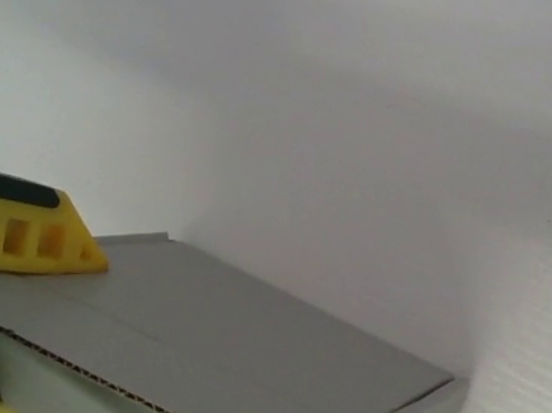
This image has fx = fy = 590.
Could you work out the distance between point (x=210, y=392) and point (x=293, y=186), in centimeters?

About 13.6 cm

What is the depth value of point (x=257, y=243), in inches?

About 10.0 in

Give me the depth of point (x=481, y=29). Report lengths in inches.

About 8.9 in

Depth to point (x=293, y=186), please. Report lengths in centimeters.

About 25.1 cm

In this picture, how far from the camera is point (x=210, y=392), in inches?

About 5.0 in

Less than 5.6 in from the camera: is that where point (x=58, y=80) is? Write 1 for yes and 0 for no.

0

